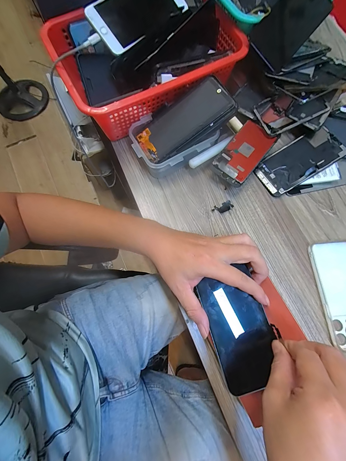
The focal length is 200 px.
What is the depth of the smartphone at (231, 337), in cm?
26.1
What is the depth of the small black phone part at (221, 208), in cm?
35.1
